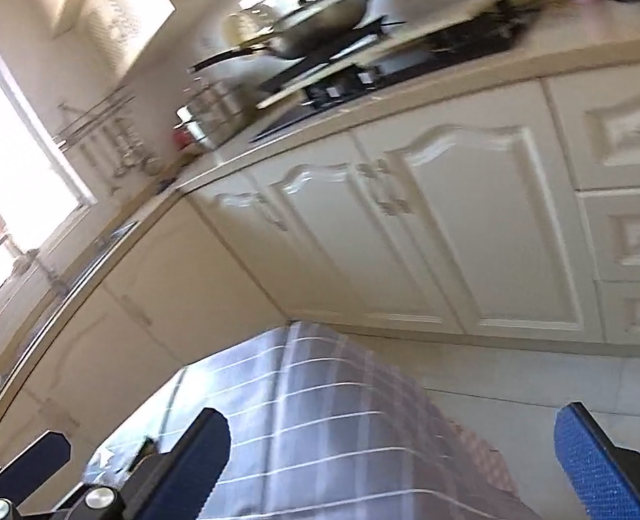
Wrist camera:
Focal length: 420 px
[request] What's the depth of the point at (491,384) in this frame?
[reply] Roughly 104.2 cm.
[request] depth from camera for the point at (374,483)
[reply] Roughly 25.0 cm.
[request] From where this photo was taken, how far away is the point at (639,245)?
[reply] Roughly 60.2 cm.
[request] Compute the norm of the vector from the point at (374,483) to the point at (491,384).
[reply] Roughly 92.1 cm.
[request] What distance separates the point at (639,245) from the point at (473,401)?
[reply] Roughly 62.7 cm.
